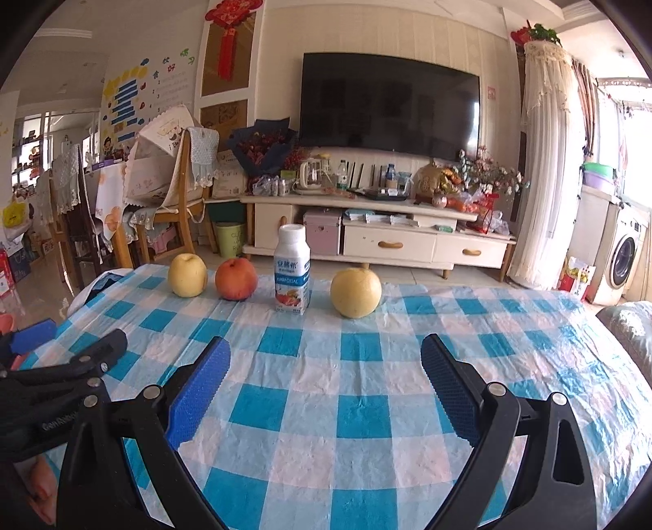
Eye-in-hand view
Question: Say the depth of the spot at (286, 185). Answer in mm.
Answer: 1396 millimetres.

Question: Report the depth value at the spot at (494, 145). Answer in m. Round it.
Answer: 1.33 metres.

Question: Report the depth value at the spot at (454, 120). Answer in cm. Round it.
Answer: 129 centimetres.

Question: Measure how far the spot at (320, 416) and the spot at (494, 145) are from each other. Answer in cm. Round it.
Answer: 192 centimetres.

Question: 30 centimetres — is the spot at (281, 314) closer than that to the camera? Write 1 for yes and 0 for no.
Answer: 0

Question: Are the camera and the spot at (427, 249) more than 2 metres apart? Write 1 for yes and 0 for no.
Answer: 0

